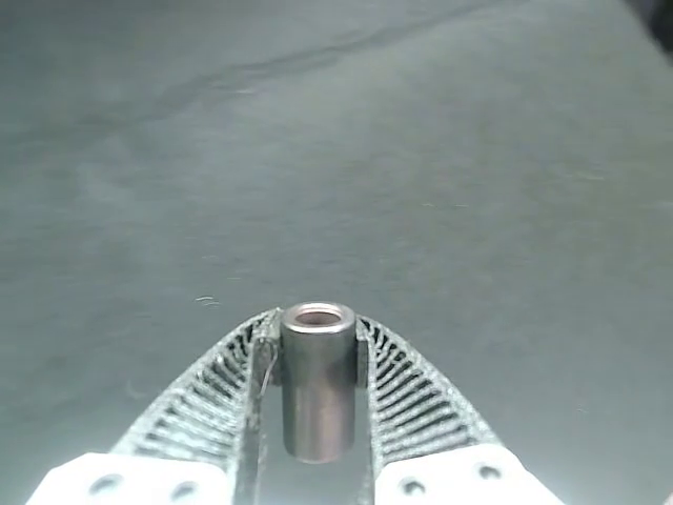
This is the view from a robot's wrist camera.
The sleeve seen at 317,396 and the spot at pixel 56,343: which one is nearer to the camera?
the sleeve seen at 317,396

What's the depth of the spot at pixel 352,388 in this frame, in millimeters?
126 mm

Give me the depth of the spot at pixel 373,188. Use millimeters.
260 mm

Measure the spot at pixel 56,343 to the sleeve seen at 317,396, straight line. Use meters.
0.133 m

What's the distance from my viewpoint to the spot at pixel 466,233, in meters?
0.264 m

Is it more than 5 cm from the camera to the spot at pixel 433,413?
yes

